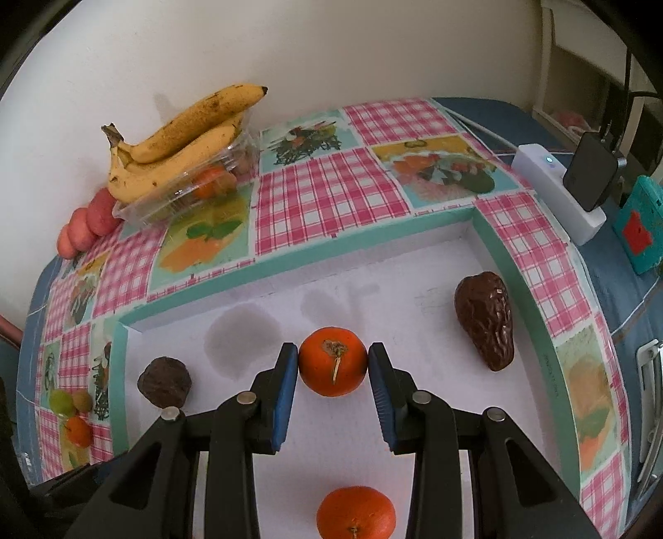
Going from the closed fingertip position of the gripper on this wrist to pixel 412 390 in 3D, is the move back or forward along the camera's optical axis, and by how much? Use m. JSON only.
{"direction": "back", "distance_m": 0.047}

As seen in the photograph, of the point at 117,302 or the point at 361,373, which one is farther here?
the point at 117,302

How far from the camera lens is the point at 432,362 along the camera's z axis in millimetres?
133

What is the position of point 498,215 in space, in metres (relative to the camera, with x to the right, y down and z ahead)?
(0.135, -0.055, 0.167)

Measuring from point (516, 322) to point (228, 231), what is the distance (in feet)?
0.78

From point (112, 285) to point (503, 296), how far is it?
375 millimetres

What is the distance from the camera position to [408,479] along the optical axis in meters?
0.10

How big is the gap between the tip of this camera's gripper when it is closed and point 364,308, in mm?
41

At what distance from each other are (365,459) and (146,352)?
19.1cm

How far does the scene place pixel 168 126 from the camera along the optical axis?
19.8 centimetres

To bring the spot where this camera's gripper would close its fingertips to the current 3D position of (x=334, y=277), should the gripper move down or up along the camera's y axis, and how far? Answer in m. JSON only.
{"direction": "up", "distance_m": 0.042}

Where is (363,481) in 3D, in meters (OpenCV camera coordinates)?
(0.018, 0.109, 0.109)

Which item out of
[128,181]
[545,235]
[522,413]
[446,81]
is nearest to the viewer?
[522,413]

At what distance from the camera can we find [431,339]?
0.14 meters

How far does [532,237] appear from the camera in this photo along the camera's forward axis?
15.4 centimetres

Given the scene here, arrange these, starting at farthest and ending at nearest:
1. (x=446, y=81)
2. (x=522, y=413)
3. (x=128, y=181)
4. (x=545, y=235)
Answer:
(x=446, y=81), (x=128, y=181), (x=545, y=235), (x=522, y=413)

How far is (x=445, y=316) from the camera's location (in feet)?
0.47

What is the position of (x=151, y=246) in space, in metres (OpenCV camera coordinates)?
(-0.208, -0.044, 0.239)

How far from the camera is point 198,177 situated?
8.09 inches

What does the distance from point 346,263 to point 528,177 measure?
21.4cm

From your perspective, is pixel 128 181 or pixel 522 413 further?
pixel 128 181

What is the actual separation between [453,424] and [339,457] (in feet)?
0.28

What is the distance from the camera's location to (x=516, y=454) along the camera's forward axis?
47 mm

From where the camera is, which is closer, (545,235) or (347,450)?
(347,450)

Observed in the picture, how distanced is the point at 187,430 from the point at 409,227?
0.15m

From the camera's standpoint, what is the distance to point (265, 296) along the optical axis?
17.4cm

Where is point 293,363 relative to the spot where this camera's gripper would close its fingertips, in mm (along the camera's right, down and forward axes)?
(-18, -1, -20)
